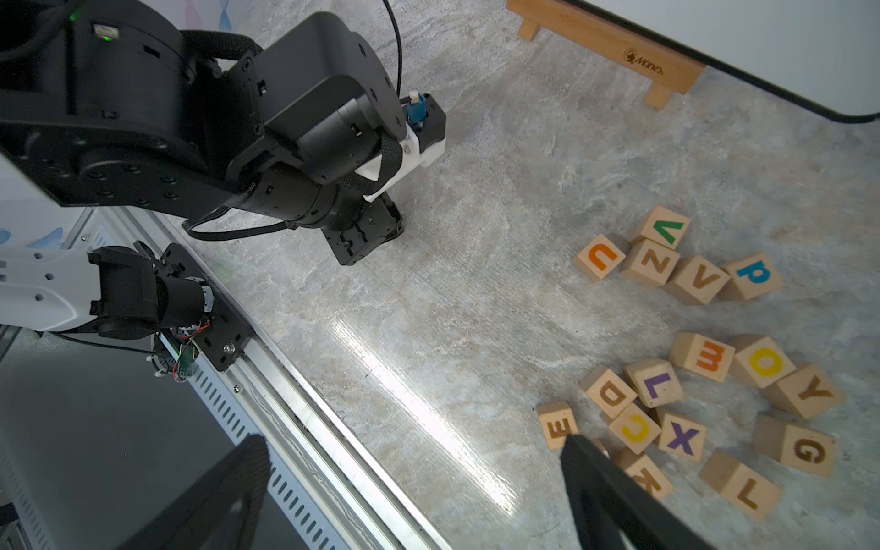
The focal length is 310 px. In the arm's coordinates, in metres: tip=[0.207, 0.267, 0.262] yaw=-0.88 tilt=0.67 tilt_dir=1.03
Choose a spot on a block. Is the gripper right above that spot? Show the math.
Block: at (728, 476)
Where the gripper would land: (480, 364)
Gap right in the picture ~ 0.198 m
Gap up in the picture ~ -0.073 m
Picture right, in the arm's axes = (cos(yaw), sin(yaw)) = (cos(-0.88), sin(-0.88)) = (0.637, -0.771)
Picture up, in the arm's axes = (-sin(yaw), cos(yaw)) = (0.771, 0.637)
Move = gap right * picture right + gap up * picture up = 0.198 * (0.637, -0.771) + (-0.073) * (0.771, 0.637) = (0.070, -0.199) m
Target = tip + move = (0.207, 0.267) + (0.070, -0.199) = (0.277, 0.068) m
Distance to move = sqrt(0.070**2 + (-0.199)**2) = 0.211 m
Lined up (within 0.02 m)? 0.211 >= 0.02, so no
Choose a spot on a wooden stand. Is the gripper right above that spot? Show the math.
Wooden stand: at (673, 71)
Where the gripper would land: (480, 364)
Gap right in the picture ~ 0.175 m
Gap up in the picture ~ 0.240 m
Picture right, in the arm's axes = (cos(yaw), sin(yaw)) = (cos(-0.88), sin(-0.88)) = (0.637, -0.771)
Picture up, in the arm's axes = (-sin(yaw), cos(yaw)) = (0.771, 0.637)
Move = gap right * picture right + gap up * picture up = 0.175 * (0.637, -0.771) + 0.240 * (0.771, 0.637) = (0.297, 0.018) m
Target = tip + move = (0.207, 0.267) + (0.297, 0.018) = (0.504, 0.285) m
Distance to move = sqrt(0.297**2 + 0.018**2) = 0.298 m
Lined up (within 0.02 m)? 0.298 >= 0.02, so no
